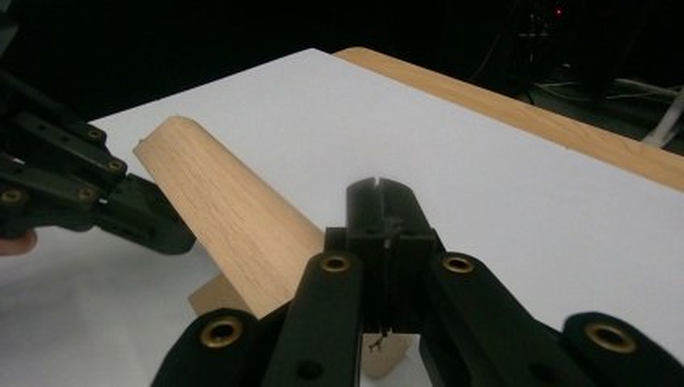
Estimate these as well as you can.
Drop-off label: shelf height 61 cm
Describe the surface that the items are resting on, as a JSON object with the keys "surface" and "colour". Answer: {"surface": "tabletop", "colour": "white"}
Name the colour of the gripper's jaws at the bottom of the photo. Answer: Black
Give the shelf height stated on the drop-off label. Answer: 61 cm
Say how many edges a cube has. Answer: 12 edges
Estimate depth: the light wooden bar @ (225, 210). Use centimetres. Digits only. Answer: 12.4
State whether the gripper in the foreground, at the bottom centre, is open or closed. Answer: Closed
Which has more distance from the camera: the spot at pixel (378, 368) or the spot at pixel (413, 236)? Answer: spot at pixel (378, 368)
